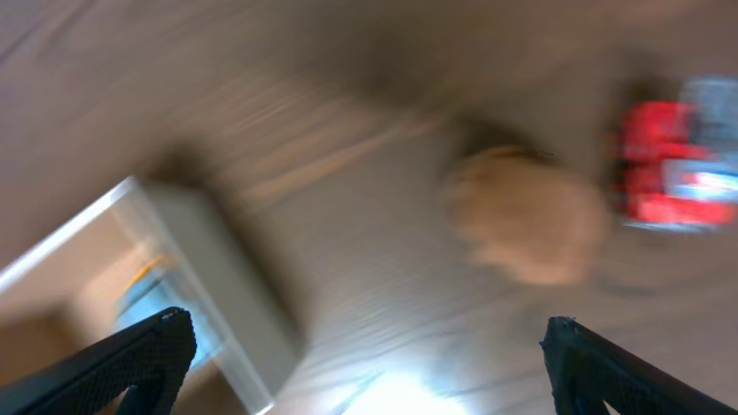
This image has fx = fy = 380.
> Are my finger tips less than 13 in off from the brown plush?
Yes.
